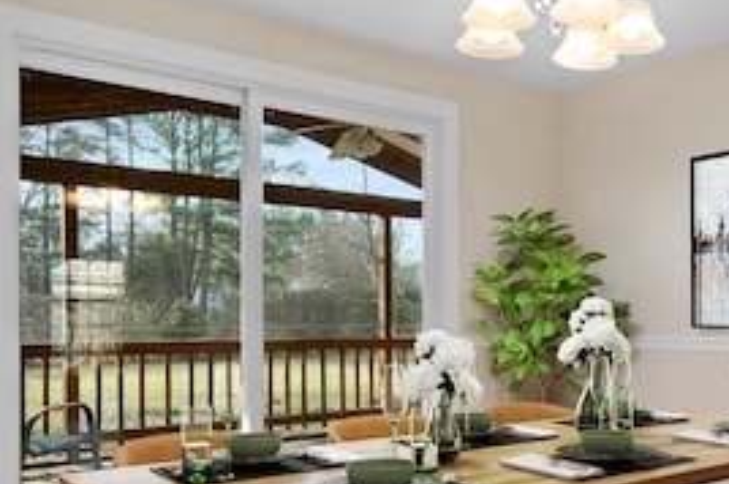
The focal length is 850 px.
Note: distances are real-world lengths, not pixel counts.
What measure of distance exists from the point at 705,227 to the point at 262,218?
216cm

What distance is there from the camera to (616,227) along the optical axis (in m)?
4.65

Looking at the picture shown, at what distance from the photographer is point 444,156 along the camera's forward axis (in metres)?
4.67

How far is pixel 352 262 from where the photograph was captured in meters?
4.45

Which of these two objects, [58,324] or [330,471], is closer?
[330,471]

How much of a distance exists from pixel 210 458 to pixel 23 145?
204 cm

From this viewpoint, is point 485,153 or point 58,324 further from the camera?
point 485,153

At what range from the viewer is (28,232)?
376 centimetres

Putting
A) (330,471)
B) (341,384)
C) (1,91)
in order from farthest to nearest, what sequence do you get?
(341,384), (1,91), (330,471)

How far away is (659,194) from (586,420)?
2152 millimetres

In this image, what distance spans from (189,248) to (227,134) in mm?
558

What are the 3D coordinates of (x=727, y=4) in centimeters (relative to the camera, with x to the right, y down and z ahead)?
(157, -104, 355)

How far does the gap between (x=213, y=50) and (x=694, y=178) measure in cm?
235

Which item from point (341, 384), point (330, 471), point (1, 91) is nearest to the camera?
point (330, 471)

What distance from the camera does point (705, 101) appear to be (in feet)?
13.6

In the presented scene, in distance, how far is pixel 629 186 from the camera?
458cm

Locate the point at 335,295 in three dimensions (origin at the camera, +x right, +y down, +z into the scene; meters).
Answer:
(-0.12, 0.27, 4.38)

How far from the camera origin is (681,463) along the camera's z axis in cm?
197

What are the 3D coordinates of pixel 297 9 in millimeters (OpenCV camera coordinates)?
(-250, -1004, 4029)

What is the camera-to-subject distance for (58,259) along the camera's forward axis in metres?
3.81

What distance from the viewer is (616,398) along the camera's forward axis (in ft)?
8.21

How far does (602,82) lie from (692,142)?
770mm
